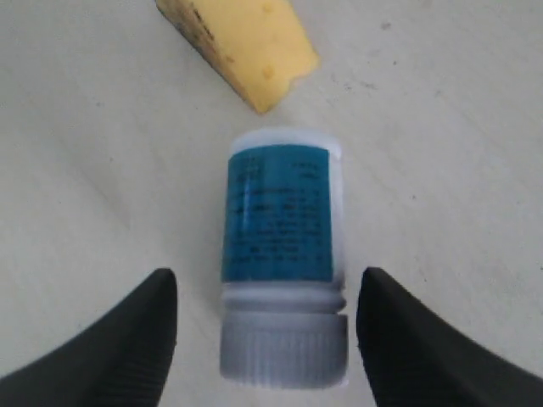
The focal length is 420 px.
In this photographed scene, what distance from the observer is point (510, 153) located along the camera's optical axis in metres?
0.15

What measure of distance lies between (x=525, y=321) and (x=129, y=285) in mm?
136

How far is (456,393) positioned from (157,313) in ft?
0.20

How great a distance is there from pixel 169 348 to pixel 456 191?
0.362 feet

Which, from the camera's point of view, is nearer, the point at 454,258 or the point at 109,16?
the point at 454,258

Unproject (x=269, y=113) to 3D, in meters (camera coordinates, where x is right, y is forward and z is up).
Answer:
(0.000, 0.168, 0.030)

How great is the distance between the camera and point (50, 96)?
18.3cm

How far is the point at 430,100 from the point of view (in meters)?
0.16

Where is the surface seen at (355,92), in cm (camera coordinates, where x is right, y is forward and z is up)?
(3.4, 16.7, 3.7)

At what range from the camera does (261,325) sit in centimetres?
10.3

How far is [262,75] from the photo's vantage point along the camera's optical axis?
0.16 m

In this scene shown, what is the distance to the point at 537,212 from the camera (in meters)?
0.15

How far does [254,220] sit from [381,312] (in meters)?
0.04

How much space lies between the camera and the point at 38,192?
0.17 meters

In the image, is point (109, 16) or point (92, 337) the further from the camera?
point (109, 16)

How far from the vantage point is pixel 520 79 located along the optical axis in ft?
0.52

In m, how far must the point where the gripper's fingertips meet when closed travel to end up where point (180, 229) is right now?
0.05

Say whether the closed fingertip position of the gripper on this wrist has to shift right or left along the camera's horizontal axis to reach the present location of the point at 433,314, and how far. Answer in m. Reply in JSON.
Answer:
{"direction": "right", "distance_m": 0.036}

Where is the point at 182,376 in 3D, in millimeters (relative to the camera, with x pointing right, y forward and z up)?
(-30, 143, -64)

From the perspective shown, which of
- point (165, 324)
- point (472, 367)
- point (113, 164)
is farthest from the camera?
point (113, 164)

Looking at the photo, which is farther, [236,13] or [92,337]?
[236,13]

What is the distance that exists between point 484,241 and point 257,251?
0.279 ft

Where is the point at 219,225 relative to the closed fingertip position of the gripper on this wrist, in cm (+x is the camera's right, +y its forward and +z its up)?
(-1.9, 3.7, 1.7)

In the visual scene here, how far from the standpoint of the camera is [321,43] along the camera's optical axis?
0.17 meters

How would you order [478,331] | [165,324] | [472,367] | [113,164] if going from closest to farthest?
[472,367] → [165,324] → [478,331] → [113,164]

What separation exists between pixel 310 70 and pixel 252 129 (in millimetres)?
34

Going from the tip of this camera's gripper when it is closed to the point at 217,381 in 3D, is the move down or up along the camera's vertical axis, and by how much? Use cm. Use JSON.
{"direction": "down", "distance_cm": 3.3}
